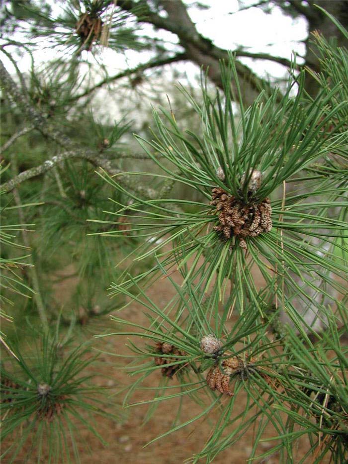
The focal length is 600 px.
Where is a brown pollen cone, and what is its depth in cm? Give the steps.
Location: (240, 216)
Edges: (210, 204), (270, 229)
Span in pixels = √((270 - 210)² + (229 - 204)²) = 65 px
Real span ≈ 5.0 cm
Depth = focal length × real span / span in pixels = 600 × 5.0 / 65 = 46.2 cm
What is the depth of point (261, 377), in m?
0.479
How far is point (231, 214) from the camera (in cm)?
46.3
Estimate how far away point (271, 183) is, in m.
0.448
